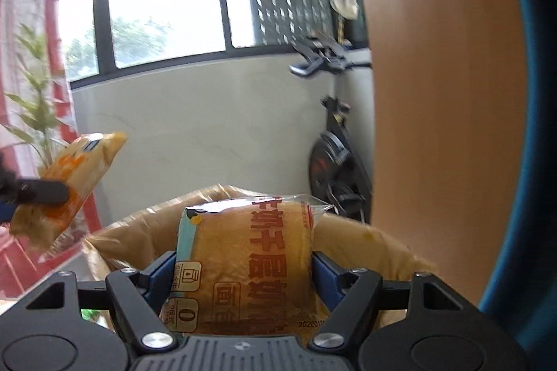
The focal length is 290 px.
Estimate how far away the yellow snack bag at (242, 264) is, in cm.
12.2
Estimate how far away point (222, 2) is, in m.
1.46
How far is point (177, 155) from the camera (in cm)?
157.0
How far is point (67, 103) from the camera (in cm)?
118.7
